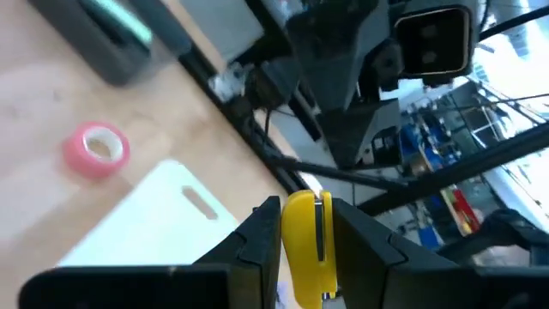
1. Can you estimate how wide the red tape roll at pixel (x=92, y=163) actually is, in millimeters?
64 millimeters.
2. How far into the scene is the red tape roll at pixel (x=92, y=163), counting from the camera, in millimeters?
299 millimeters.
